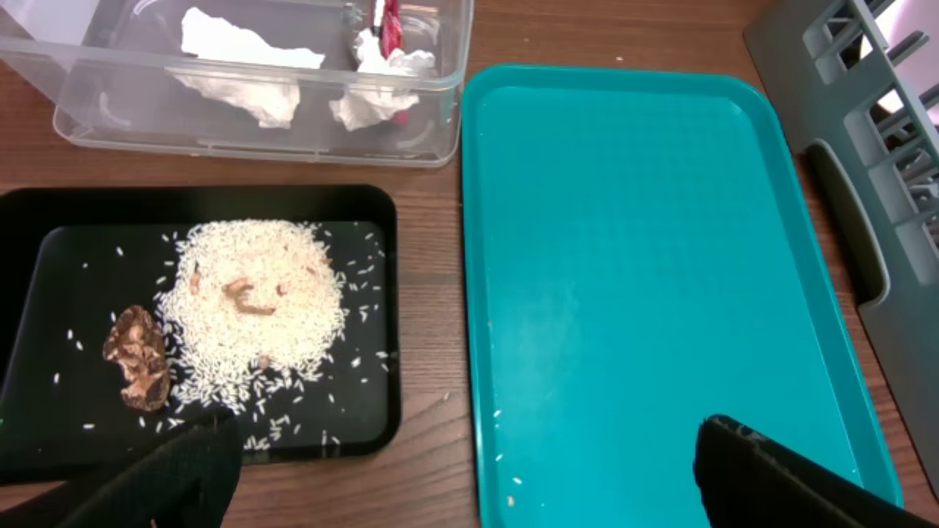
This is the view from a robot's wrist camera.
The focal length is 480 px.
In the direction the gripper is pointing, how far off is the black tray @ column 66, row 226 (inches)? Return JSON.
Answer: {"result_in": 9.9}
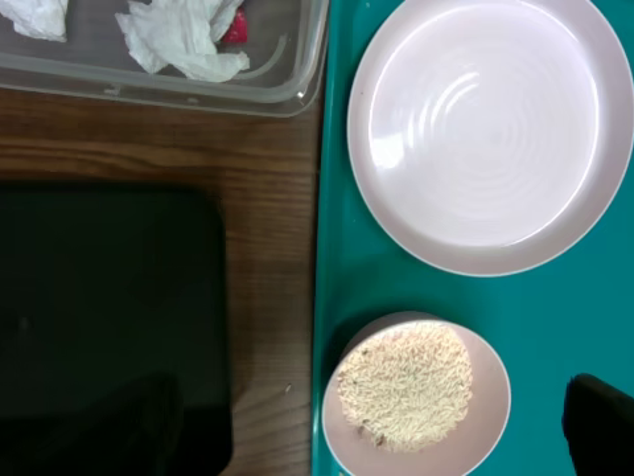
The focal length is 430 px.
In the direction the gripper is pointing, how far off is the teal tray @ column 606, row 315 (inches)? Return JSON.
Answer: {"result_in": 7.7}
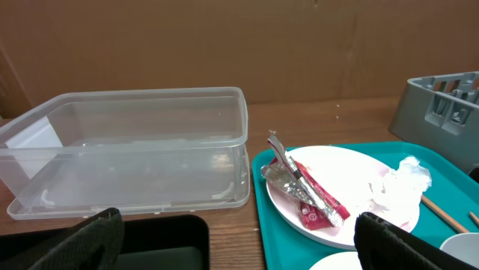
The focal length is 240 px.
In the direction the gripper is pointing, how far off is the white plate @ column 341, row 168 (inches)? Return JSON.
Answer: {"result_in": 9.5}
